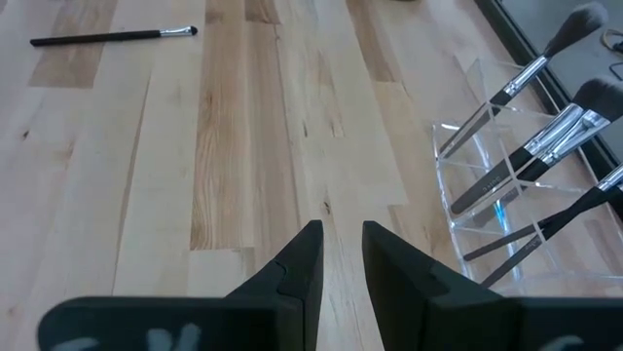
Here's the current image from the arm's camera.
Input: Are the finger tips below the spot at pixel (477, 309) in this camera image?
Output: No.
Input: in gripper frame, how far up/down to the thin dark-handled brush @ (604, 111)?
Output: The up/down offset of the thin dark-handled brush @ (604, 111) from the tool axis, in the tool frame, is 2.2 centimeters up.
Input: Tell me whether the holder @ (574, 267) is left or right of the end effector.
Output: In the photo, the holder @ (574, 267) is found to the right of the gripper.
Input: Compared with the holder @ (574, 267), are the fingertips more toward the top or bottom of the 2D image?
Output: The fingertips are nearer the top of the 2D image than the holder @ (574, 267).
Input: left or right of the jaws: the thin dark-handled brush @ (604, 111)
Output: In the photo, the thin dark-handled brush @ (604, 111) is found to the right of the gripper.
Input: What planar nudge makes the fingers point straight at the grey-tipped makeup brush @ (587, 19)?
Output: The planar move that aligns the end effector with the grey-tipped makeup brush @ (587, 19) is 19.2 centimeters to the right and 8.3 centimeters up.
